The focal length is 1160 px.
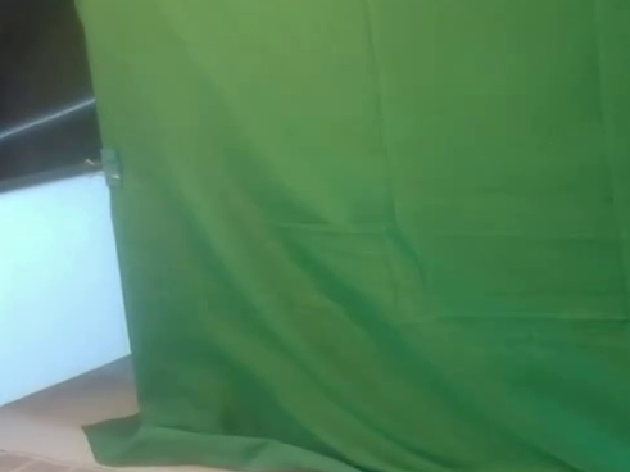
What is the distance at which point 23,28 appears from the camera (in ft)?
4.139

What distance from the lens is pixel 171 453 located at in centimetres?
105.9

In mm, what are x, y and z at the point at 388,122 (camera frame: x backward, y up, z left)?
(-881, 85, -54)

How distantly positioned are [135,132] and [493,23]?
379mm

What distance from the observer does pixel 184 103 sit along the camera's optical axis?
1.016 m

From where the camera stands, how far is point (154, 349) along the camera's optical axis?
109.5cm

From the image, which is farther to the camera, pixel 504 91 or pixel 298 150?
pixel 298 150

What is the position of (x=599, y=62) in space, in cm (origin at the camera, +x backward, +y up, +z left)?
(-76.2, 11.6, -18.7)

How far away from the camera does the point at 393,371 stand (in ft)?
3.016

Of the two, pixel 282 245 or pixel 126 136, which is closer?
pixel 282 245

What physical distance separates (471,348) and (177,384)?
1.076ft

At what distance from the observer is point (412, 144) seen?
87.0cm

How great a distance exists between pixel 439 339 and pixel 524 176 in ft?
0.489

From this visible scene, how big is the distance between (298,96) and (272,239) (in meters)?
0.121

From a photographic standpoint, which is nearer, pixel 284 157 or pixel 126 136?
pixel 284 157

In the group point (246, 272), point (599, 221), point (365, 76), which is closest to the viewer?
point (599, 221)

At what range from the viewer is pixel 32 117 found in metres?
1.281

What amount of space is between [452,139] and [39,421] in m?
0.594

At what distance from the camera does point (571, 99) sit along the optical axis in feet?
2.556

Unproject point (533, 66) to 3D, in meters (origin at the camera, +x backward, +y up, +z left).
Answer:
(-0.794, 0.117, -0.148)

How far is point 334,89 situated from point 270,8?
0.083 metres

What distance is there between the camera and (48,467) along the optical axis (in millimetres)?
1103

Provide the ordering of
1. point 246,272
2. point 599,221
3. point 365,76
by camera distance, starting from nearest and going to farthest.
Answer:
point 599,221 → point 365,76 → point 246,272
